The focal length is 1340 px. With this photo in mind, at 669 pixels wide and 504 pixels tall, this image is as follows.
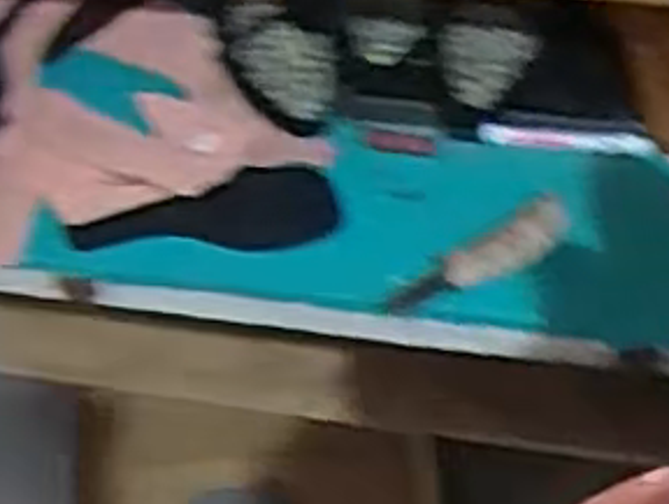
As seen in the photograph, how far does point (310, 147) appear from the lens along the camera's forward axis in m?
1.00

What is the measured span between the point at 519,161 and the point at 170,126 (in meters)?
0.26

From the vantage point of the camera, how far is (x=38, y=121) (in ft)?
3.35

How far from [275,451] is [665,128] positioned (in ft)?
2.19

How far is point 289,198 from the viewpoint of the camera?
978mm

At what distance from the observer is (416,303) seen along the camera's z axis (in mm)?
936

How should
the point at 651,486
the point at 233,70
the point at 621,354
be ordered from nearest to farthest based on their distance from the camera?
the point at 651,486 < the point at 621,354 < the point at 233,70

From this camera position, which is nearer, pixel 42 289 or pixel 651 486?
pixel 651 486

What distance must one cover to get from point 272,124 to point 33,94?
0.647ft

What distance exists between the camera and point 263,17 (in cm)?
101.0

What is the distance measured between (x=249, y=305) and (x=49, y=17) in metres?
0.31

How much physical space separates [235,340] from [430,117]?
0.42 metres

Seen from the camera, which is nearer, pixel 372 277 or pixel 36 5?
pixel 372 277

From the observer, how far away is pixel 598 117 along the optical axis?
40.22 inches

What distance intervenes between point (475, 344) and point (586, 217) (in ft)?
0.42

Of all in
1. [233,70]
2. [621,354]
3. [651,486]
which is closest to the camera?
[651,486]

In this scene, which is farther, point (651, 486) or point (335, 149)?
point (335, 149)

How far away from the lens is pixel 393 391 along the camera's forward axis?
1321mm

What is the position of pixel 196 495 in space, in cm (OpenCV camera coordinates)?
(-15.9, 27.9, 154.2)

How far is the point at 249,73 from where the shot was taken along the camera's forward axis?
101.9 centimetres

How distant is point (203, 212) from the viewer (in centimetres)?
95.4

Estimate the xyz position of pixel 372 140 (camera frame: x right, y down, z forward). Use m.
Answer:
(0.029, -0.084, 1.013)

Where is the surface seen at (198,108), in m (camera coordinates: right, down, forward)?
(-0.104, -0.110, 1.018)
